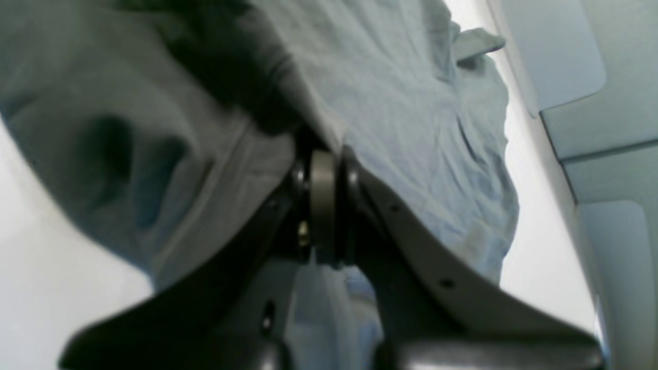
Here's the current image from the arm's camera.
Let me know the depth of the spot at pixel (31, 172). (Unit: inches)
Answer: The depth is 4.1 inches.
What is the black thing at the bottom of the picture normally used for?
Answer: Gripping and picking things up.
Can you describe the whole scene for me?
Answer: A dark gripper reaches in from the bottom of the view over a rumpled piece of grey-blue fabric, which lies on a white surface. Some pale grey-green panels with rounded corners are off to the right, and much of the view is a little blurry.
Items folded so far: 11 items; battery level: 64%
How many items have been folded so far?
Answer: So far, 11 items have been folded.
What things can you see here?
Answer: Grey-blue fabric, a black gripper, a white surface, and pale grey-green panels.
